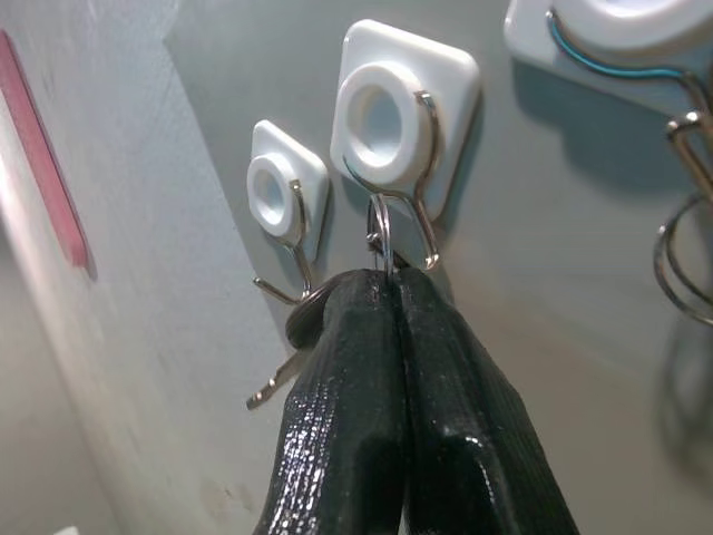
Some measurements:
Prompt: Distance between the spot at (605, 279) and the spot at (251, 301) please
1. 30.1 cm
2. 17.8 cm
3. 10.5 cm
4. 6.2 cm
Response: 2.

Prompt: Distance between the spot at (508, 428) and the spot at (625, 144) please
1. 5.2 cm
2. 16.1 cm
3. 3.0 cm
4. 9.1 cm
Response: 1.

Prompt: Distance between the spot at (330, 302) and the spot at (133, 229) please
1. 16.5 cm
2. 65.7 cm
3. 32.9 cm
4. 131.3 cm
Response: 3.

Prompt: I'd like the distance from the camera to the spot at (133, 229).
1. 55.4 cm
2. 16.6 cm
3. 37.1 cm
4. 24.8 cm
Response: 3.

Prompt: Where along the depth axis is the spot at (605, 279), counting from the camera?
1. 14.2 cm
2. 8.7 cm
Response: 2.

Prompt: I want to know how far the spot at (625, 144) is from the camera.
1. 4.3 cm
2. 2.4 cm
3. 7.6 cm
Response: 3.

